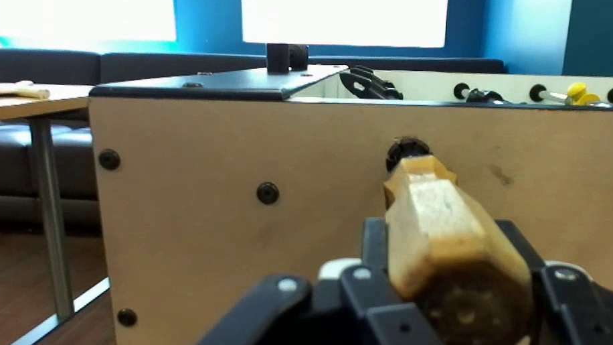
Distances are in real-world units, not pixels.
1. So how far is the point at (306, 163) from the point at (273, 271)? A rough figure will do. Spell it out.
Seventy-five millimetres.
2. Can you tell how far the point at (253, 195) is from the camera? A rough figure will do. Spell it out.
Three hundred eight millimetres.
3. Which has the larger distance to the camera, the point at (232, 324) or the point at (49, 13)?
The point at (49, 13).
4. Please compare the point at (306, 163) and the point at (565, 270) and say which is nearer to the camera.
The point at (565, 270).
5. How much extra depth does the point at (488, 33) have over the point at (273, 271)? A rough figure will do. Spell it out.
Two thousand eight hundred fifty-four millimetres.
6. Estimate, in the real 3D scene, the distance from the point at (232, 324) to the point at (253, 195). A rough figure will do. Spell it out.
Two hundred five millimetres.
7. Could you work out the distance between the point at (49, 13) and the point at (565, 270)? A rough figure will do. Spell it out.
Four thousand one hundred twenty-seven millimetres.
